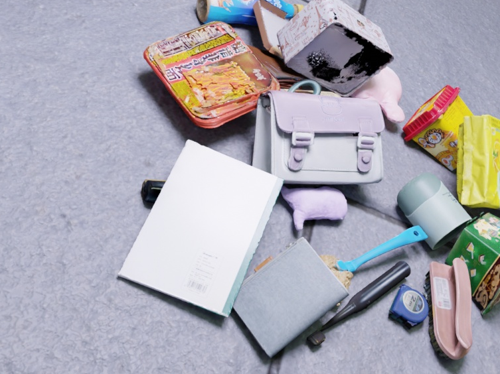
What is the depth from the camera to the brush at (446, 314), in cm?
89.0
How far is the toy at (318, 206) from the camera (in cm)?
94.2
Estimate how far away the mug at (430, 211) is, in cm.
101.6
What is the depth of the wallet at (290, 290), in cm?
79.8
